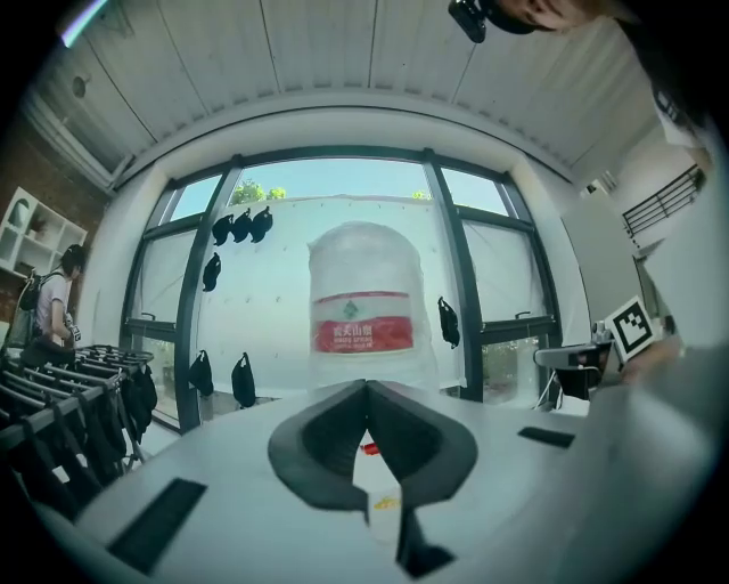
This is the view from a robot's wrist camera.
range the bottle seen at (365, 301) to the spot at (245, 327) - 91.2 centimetres
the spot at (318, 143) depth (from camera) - 117.6 centimetres
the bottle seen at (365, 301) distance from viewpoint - 28.6 centimetres
